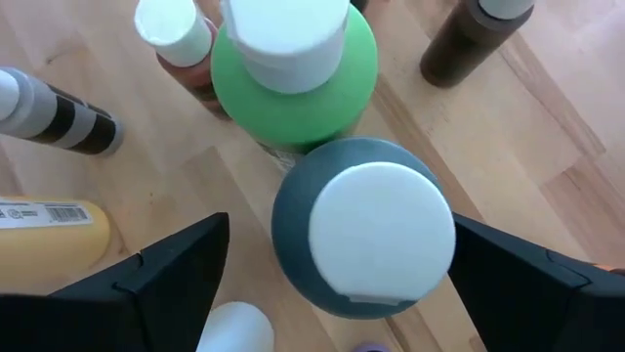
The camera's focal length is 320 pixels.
- depth reading for pixel <246, 16> (cm): 6.5
- pixel <480, 29> z distance from camera (cm): 15.8
- distance between pixel <515, 21> and pixel <513, 106> (cm): 9.0
- closer: pixel <464, 330> or pixel <515, 21>: pixel <515, 21>
- camera depth of pixel <149, 255> (cm): 7.3
- measured depth of pixel <513, 106> (cm): 22.5
- camera range to pixel <253, 67> (cm): 7.4
- dist pixel <464, 330> to pixel <246, 16> (cm): 22.8
